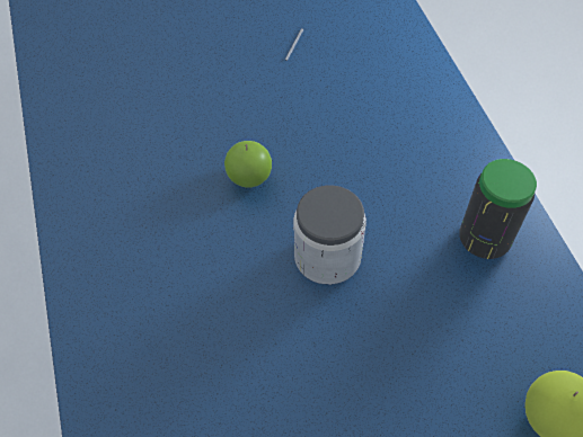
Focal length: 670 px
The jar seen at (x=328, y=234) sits 0.785 metres from the camera.
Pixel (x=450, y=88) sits 1.070 metres from the camera.
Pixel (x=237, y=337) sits 0.828 metres from the camera.
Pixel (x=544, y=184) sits 1.889 metres from the camera.
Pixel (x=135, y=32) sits 1.147 metres from the camera.
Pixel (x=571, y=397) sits 0.697 metres from the camera.
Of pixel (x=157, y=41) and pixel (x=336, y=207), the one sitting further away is pixel (x=157, y=41).
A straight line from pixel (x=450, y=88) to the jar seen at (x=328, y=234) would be 0.422 metres long.
